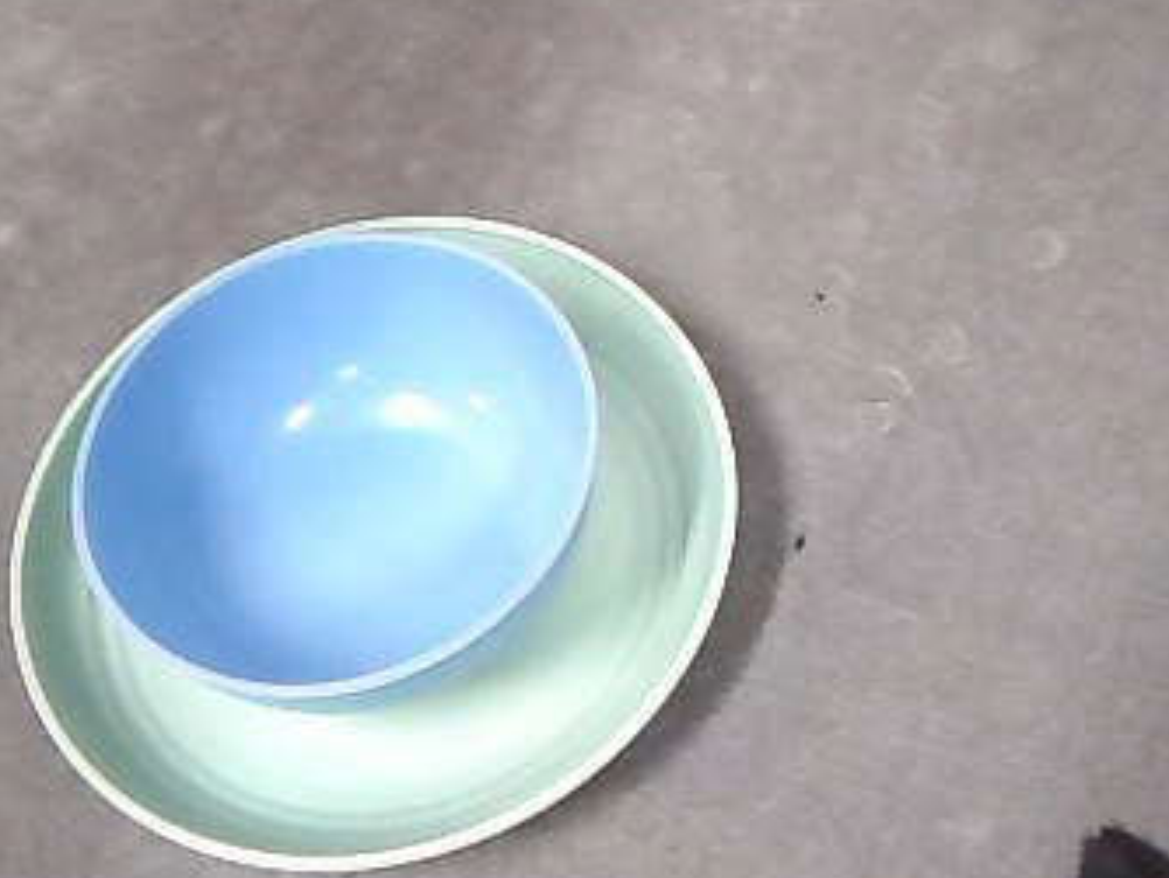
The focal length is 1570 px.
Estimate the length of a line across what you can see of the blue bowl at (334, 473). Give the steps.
Real size ≈ 13.1 cm
Edges: (208, 678), (467, 254)
Size in the image = √((467 - 208)² + (678 - 254)²) = 497 px
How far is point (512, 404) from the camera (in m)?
0.449
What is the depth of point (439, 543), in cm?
44.2
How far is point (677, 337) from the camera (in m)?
0.432
